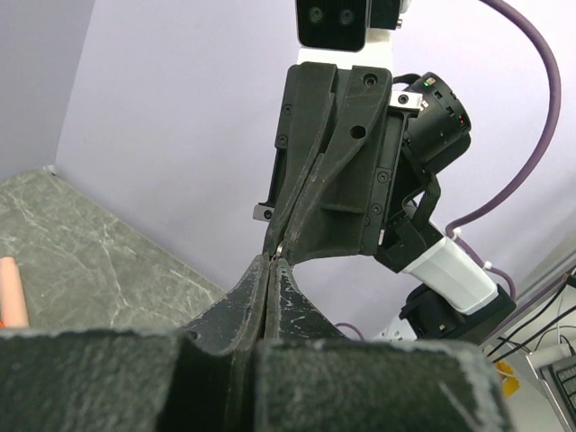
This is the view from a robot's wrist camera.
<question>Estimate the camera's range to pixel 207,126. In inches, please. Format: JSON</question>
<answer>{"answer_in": 31.6}</answer>
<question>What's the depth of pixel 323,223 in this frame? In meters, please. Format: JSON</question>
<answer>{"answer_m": 0.182}</answer>
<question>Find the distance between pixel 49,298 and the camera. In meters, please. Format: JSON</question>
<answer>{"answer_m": 0.669}</answer>
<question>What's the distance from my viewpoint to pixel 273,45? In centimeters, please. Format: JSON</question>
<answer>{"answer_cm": 71.0}</answer>
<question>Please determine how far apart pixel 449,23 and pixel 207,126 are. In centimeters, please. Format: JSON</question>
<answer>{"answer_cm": 48.4}</answer>
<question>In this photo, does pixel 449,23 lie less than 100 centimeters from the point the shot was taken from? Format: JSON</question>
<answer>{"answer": true}</answer>
